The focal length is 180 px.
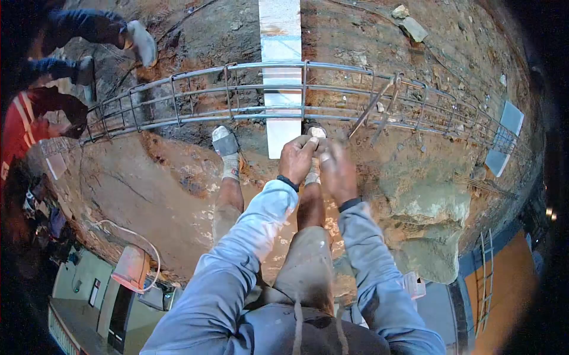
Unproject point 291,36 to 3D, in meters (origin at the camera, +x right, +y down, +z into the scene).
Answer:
(0.029, -0.333, 0.354)

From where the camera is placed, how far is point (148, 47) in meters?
0.486

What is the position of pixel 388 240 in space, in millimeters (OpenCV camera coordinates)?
(882, 550, 1219)

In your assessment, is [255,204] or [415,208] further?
[415,208]

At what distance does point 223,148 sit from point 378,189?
2.581ft

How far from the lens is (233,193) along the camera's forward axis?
0.659 metres

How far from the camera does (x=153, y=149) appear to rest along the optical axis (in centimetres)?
83.9

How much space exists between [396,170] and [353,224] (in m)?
0.663

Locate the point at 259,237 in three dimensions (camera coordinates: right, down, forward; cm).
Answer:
(-3.6, 11.5, 31.2)

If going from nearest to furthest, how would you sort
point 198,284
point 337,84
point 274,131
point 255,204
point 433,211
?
point 198,284
point 255,204
point 274,131
point 337,84
point 433,211

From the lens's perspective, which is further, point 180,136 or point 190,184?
point 190,184

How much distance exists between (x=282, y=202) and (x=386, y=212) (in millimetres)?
824

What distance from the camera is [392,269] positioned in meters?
0.266

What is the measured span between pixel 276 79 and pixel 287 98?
0.202 ft

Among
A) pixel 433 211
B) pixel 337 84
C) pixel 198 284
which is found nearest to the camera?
pixel 198 284

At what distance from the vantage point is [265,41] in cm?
36.6

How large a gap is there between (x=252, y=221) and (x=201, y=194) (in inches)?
32.52

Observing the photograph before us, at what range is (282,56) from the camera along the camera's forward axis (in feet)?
1.275

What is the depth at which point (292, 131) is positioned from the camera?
1.722 ft

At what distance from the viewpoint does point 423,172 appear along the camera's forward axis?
0.784 m

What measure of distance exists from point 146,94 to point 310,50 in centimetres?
76.7

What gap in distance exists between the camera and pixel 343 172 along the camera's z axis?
1.166 ft

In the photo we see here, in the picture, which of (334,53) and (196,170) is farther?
(196,170)
